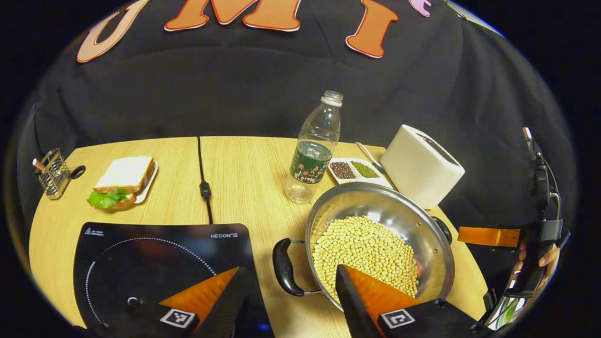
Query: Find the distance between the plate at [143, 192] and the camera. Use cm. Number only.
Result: 24.0
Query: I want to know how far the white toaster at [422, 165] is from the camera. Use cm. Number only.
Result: 38.5
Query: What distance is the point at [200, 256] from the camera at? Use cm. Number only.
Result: 18.1
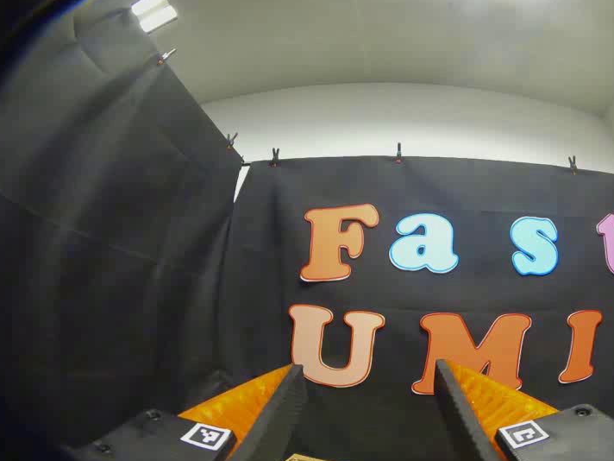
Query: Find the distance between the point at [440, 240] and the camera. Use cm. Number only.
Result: 76.7
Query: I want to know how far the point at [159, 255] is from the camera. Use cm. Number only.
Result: 71.8
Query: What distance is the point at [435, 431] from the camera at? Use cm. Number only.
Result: 51.6
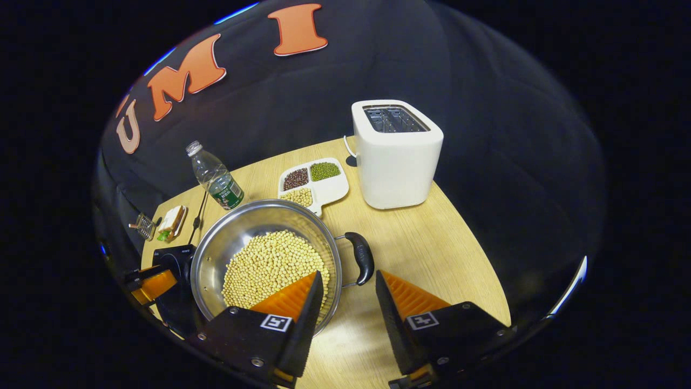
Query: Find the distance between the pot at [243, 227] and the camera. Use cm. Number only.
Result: 25.8
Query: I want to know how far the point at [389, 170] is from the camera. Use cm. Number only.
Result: 22.2
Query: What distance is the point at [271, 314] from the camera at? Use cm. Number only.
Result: 7.1
